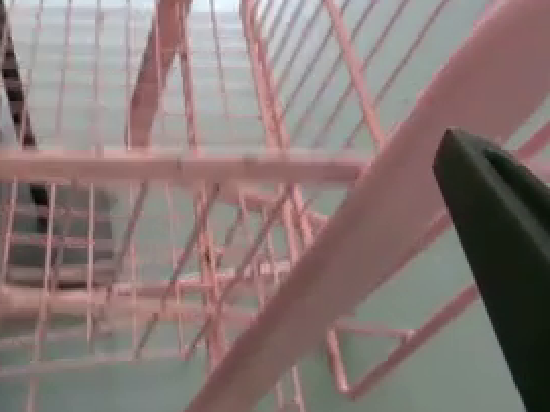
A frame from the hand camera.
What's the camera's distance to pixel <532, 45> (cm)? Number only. 17.6
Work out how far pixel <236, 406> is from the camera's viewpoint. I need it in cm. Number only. 33.6
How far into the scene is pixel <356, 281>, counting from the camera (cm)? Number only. 25.0
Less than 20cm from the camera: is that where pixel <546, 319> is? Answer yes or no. yes
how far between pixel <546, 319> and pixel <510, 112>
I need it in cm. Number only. 10.0
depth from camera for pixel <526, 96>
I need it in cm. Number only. 18.5
